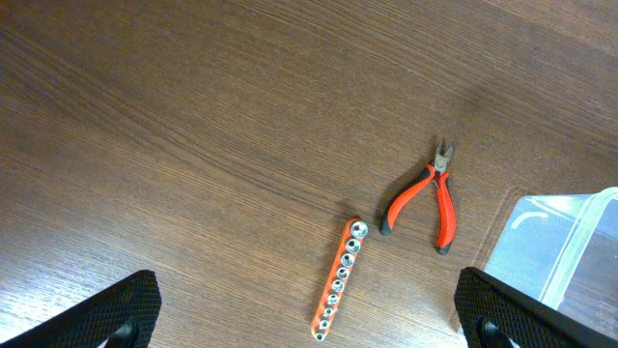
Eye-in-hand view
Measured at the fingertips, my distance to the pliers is 253 millimeters.
